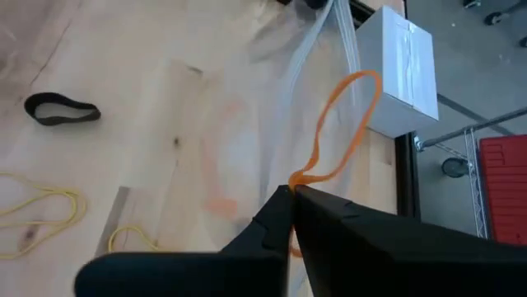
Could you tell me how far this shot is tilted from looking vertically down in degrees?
30 deg.
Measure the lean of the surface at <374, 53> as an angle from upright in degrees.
0 deg.
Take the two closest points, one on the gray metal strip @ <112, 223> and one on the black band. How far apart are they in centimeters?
6.8 centimeters.
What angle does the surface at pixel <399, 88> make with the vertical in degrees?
89 deg.
